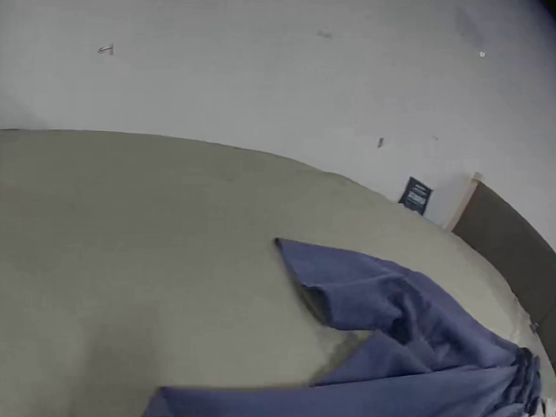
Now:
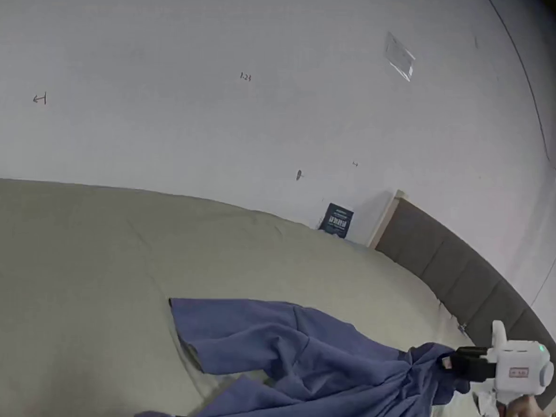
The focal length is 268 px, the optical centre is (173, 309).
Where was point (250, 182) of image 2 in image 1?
[331, 145]
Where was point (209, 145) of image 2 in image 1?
[289, 102]
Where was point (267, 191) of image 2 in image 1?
[348, 156]
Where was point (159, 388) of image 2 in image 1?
[278, 342]
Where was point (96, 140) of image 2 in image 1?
[167, 91]
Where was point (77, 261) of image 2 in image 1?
[159, 195]
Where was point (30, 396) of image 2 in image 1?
[99, 341]
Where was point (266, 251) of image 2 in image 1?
[359, 212]
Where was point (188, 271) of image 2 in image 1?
[287, 218]
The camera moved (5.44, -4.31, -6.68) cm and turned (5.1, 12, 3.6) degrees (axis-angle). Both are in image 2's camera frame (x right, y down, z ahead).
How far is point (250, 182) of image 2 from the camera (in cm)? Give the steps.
Same point in image 1: (331, 145)
Lens distortion: too large to triangulate
Depth by eye: about 90.2 cm
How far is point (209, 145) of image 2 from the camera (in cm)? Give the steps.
Same point in image 1: (289, 102)
Lens distortion: too large to triangulate
Depth by eye: about 79.3 cm
